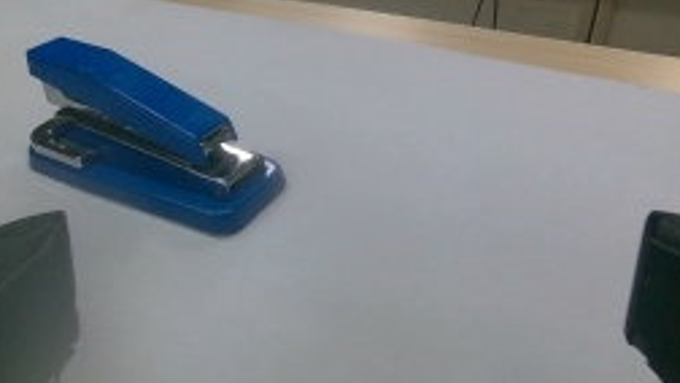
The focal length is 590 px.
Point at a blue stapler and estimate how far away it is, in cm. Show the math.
Location: (136, 141)
Endpoints: (125, 201), (168, 85)
Apparent size = √((168 - 125)² + (201 - 85)²) = 124 px
Real size ≈ 5.6 cm
Depth = focal length · real size / apparent size = 590 · 5.6 / 124 = 26.6 cm
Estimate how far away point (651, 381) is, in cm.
17.8
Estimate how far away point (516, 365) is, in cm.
18.6
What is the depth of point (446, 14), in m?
1.450
